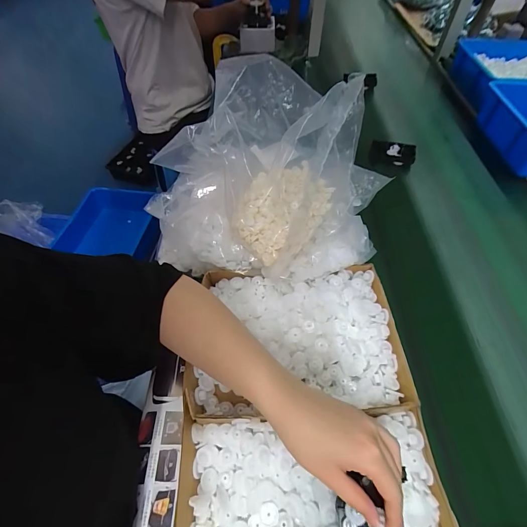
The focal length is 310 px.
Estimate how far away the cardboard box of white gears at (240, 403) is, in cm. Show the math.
Edge pixels: (183, 375), (411, 372)
True span ≈ 31.5 cm
Apparent span = √((411 - 183)² + (375 - 372)²) = 228 px
Distance = focal length × true span / apparent span = 310 × 31.5 / 228 = 42.8 cm
